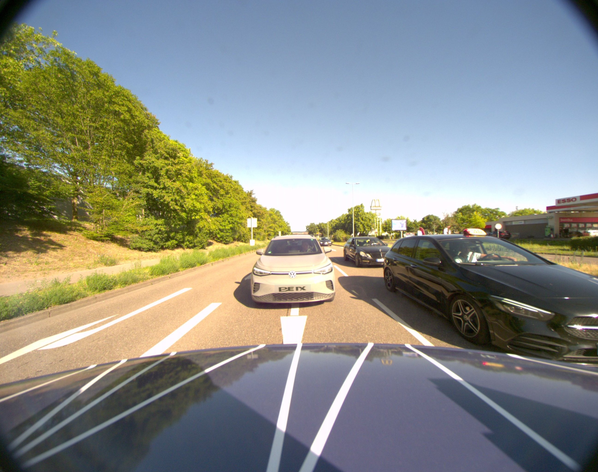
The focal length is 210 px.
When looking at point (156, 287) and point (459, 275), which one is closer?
point (459, 275)

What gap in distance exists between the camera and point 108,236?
43.5ft

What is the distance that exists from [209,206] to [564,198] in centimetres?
4483

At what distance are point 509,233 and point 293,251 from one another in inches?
1954

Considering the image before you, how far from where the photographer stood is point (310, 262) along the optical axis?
16.5 feet

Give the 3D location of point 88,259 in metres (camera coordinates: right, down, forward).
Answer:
(-10.87, 1.11, 10.78)

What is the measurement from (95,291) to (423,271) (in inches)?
315

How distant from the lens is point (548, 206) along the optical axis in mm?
34987

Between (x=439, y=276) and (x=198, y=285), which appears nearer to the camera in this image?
(x=439, y=276)

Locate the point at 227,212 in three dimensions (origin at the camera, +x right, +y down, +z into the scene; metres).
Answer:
(-10.10, -3.62, 29.18)

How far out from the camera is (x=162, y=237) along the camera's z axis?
606 inches

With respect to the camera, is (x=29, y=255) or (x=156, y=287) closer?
(x=156, y=287)

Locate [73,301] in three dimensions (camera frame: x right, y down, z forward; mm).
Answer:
(-5468, 1528, 5060)

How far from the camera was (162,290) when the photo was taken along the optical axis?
727cm

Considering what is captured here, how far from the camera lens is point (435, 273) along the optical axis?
138 inches

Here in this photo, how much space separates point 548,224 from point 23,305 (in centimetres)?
5626

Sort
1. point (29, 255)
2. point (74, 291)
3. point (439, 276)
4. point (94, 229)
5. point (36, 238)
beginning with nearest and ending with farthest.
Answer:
point (439, 276), point (74, 291), point (29, 255), point (36, 238), point (94, 229)

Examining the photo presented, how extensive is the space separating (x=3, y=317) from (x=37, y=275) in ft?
19.7

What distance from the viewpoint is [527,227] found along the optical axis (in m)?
38.7

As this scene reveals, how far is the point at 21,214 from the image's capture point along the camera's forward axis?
10.0 meters

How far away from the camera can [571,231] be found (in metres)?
34.6

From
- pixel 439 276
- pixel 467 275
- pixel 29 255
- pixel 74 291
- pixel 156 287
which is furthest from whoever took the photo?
pixel 29 255

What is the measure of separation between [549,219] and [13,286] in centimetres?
5816
